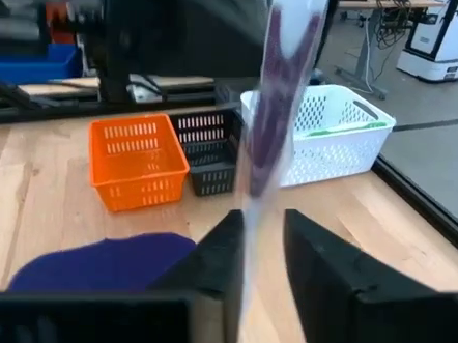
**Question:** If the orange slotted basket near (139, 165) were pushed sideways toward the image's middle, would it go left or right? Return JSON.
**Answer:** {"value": "right"}

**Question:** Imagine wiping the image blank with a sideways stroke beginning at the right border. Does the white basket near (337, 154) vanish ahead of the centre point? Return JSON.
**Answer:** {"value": "yes"}

